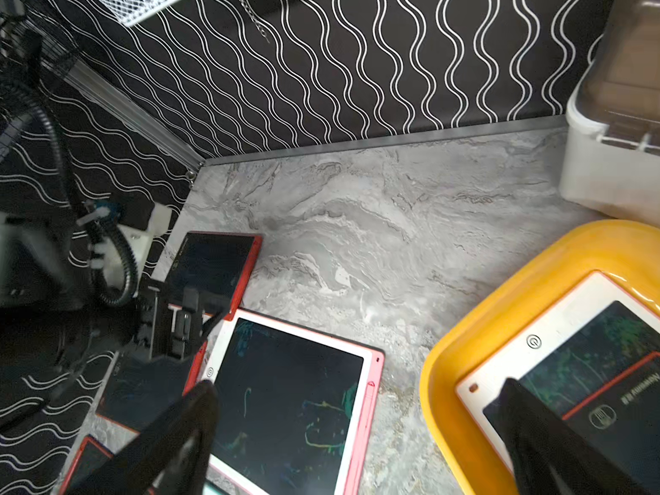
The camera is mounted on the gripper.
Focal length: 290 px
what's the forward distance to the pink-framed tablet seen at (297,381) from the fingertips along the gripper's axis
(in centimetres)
19.9 centimetres.
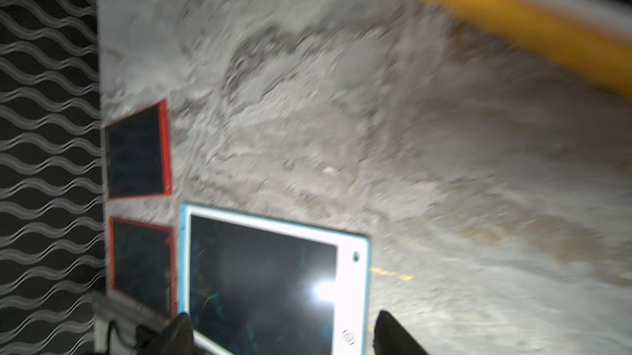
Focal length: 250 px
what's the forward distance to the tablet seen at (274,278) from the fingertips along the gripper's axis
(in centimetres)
15.6 centimetres.
